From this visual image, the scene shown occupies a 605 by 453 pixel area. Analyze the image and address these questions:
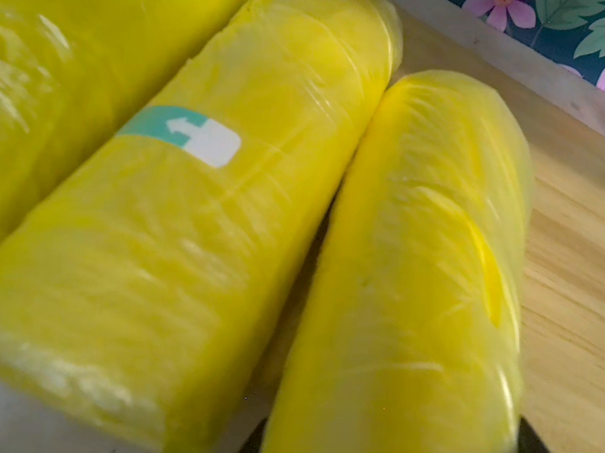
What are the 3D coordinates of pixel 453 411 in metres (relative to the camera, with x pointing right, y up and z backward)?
(0.026, -0.029, -0.073)

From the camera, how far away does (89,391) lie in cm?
8.2

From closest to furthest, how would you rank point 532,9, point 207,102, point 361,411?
point 361,411
point 207,102
point 532,9

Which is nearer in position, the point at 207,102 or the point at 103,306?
the point at 103,306

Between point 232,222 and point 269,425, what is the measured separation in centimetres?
3.7

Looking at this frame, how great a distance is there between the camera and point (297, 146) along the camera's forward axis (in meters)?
0.11

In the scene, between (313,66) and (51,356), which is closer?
(51,356)

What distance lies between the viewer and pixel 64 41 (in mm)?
111

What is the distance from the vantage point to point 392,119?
12.3 cm

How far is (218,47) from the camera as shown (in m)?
0.12

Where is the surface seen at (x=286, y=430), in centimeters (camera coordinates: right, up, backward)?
(-0.2, -3.1, -7.8)

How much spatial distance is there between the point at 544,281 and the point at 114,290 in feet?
0.52

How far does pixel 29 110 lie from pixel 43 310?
0.04 metres

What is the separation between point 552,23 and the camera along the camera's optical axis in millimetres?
299

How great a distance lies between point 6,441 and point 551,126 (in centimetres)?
25.0

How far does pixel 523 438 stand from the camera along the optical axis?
0.265 ft

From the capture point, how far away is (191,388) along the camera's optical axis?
0.09 m

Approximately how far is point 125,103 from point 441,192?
0.08 meters

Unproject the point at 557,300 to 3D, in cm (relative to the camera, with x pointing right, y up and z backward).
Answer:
(10.6, -2.9, -16.7)

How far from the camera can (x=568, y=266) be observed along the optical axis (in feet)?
0.58

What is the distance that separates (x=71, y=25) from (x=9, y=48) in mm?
14

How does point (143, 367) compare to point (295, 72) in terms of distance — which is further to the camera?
point (295, 72)

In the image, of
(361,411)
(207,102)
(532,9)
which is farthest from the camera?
(532,9)
